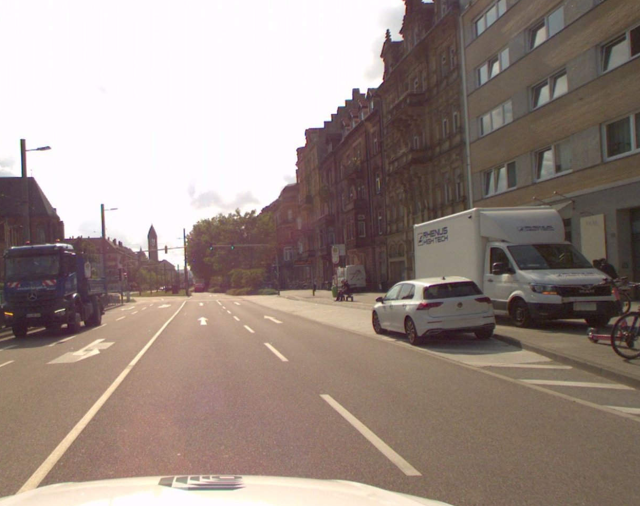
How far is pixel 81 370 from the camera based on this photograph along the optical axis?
8.82 metres

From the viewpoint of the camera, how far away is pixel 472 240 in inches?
654

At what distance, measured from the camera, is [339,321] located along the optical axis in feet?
65.1

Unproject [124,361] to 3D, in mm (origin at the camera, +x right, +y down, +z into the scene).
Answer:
(-4034, 2214, 9934)

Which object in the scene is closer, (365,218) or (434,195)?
(434,195)

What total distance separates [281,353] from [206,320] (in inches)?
439

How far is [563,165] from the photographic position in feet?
86.3

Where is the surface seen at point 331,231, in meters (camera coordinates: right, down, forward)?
(0.72, -2.37, 62.45)

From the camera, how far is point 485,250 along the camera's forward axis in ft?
51.6

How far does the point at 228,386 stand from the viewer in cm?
753

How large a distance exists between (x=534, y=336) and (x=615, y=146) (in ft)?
47.2

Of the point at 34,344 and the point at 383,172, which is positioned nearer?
the point at 34,344

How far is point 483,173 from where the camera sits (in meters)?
33.1

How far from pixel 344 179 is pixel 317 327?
3770cm

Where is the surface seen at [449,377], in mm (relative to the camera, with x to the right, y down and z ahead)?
(1885, 1926, 8597)

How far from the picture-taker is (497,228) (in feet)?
52.7

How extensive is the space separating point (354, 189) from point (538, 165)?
84.6 feet

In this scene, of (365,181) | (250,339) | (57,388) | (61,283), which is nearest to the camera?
(57,388)

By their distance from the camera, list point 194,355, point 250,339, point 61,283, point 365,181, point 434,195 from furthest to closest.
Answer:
point 365,181 > point 434,195 > point 61,283 > point 250,339 > point 194,355

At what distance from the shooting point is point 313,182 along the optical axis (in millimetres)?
72170

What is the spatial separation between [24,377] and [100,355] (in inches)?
102

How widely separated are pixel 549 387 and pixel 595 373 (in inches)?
31.7

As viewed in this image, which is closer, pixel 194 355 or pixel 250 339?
pixel 194 355
